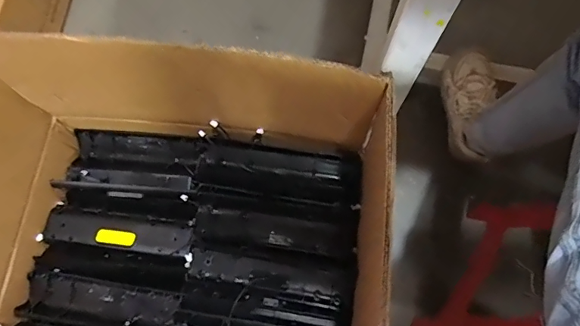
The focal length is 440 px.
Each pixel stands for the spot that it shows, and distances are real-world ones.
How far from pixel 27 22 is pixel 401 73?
85.9 cm

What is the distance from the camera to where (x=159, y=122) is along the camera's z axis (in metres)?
0.74

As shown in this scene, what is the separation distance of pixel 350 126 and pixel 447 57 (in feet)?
1.48

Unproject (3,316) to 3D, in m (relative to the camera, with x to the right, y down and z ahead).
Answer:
(-0.441, 0.236, 0.683)

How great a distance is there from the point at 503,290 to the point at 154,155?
0.74 metres

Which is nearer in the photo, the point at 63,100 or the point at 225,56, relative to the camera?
the point at 225,56

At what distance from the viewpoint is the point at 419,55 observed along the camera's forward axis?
17.21 inches

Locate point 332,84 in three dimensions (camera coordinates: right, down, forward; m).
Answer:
(0.048, -0.089, 0.506)

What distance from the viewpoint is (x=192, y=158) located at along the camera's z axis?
0.80 m

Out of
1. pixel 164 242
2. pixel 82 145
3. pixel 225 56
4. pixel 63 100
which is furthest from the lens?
pixel 82 145

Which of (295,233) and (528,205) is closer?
(295,233)

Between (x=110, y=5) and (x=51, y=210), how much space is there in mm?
613

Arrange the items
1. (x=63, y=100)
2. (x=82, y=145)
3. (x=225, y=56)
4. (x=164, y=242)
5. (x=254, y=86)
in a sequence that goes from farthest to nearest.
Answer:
(x=82, y=145) > (x=164, y=242) > (x=63, y=100) > (x=254, y=86) > (x=225, y=56)

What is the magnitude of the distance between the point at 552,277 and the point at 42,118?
2.401ft

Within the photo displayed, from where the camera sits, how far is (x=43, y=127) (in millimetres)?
720

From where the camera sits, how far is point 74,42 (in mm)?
494

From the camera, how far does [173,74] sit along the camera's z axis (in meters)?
0.56

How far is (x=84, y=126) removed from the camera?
78.5 centimetres

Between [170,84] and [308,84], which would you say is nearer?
[308,84]

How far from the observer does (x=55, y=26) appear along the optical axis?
1037mm

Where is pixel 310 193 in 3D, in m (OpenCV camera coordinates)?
(0.032, 0.050, 0.718)

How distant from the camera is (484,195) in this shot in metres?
0.95

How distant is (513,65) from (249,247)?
0.69m
